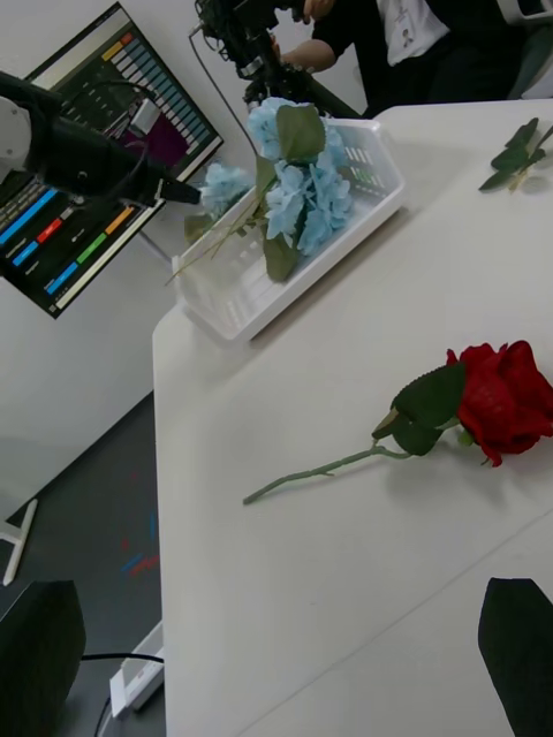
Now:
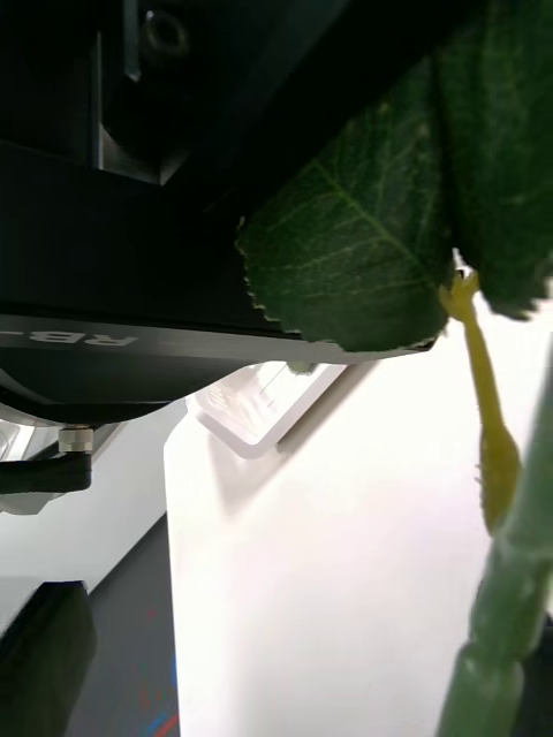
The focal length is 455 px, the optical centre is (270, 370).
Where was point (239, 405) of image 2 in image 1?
[222, 304]
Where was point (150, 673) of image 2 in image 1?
[130, 525]
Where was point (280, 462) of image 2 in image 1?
[251, 356]
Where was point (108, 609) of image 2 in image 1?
[93, 474]
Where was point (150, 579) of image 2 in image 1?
[132, 451]
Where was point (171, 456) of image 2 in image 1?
[158, 343]
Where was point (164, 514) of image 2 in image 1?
[146, 396]
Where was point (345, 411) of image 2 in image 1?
[308, 319]
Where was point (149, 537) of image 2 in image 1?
[132, 415]
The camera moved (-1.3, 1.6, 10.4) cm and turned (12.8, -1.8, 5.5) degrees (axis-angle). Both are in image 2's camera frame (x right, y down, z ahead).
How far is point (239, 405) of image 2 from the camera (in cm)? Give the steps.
Same point in image 1: (222, 304)
Lens distortion: small
Without the rotation = (222, 304) rotated by (-12.8, 1.8, -5.5) degrees = (236, 410)
Parallax in y = 410 − 405 = 5 px, too small to triangulate
Estimated depth ≈ 71.6 cm
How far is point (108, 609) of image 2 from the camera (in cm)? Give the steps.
Same point in image 1: (93, 474)
Lens distortion: small
Without the rotation = (93, 474) rotated by (-12.8, 1.8, -5.5) degrees = (112, 604)
Parallax in y = 604 − 609 = -5 px, too small to triangulate
Estimated depth ≈ 234.4 cm
